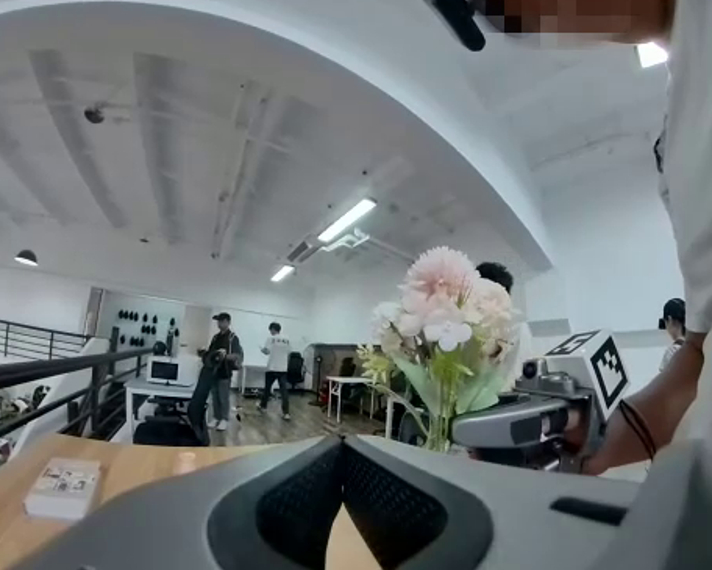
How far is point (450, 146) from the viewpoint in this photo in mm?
1013

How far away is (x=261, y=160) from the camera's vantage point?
2.744 meters

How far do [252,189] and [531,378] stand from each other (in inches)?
152.79

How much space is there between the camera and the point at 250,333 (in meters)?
5.468

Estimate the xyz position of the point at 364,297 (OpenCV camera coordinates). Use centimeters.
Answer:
(17.9, 25.3, 485.5)

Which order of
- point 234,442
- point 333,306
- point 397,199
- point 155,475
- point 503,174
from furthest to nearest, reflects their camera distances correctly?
point 333,306, point 397,199, point 234,442, point 503,174, point 155,475

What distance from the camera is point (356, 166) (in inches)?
111.11

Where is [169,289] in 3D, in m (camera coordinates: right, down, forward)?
(-4.630, -0.029, 4.899)

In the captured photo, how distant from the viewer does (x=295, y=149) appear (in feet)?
8.630

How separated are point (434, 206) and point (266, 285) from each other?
4.470 meters

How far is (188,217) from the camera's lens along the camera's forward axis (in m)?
4.075

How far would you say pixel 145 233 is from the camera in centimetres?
453.3

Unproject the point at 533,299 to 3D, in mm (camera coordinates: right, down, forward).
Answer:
(1879, 92, 2221)

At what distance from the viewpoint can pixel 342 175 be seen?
9.739 feet

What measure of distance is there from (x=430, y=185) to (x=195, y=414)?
3.385 m

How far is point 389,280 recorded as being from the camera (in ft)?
14.381

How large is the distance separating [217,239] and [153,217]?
1.494 meters

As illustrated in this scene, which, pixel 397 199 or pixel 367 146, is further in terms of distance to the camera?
pixel 397 199

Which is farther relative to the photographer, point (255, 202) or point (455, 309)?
point (255, 202)

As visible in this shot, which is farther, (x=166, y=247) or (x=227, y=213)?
(x=166, y=247)

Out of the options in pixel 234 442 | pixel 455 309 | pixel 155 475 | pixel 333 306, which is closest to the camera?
pixel 455 309

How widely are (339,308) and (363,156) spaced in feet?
11.467

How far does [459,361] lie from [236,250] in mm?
5987
